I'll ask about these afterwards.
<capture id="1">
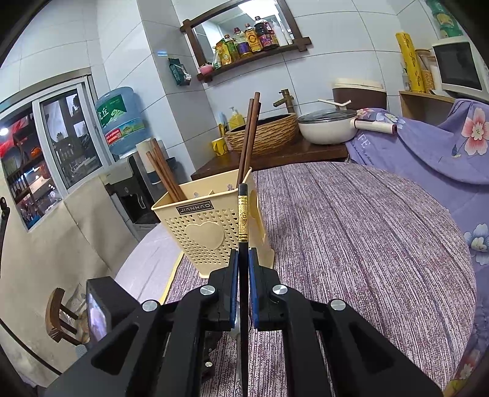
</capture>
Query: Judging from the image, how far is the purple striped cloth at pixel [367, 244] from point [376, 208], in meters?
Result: 0.107
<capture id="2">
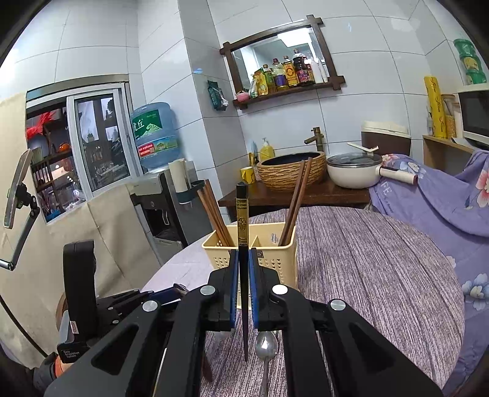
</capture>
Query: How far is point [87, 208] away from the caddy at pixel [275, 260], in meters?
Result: 1.090
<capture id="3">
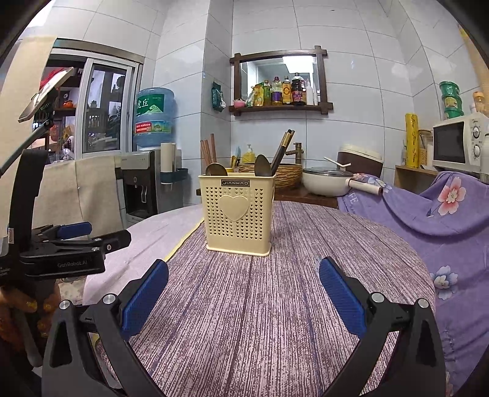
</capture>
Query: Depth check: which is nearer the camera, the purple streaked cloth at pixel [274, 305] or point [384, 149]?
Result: purple streaked cloth at pixel [274, 305]
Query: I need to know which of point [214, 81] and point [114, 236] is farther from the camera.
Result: point [214, 81]
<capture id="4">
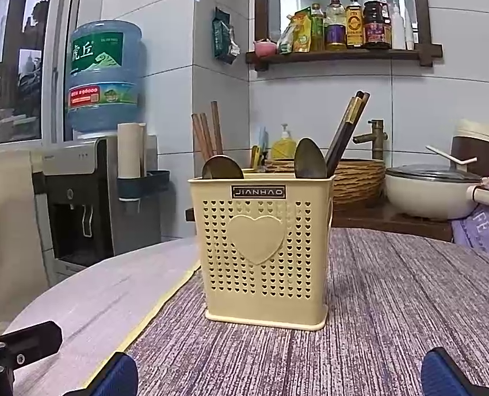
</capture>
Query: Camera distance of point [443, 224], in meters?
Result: 0.806
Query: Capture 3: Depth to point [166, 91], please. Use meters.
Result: 0.939
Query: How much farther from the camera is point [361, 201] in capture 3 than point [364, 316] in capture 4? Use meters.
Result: 0.395
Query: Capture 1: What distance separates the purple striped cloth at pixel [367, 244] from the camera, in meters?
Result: 0.251
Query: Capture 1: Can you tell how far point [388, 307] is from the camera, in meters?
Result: 0.152
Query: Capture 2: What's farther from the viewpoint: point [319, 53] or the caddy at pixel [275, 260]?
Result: point [319, 53]
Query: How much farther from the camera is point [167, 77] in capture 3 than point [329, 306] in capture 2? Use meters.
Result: 1.006
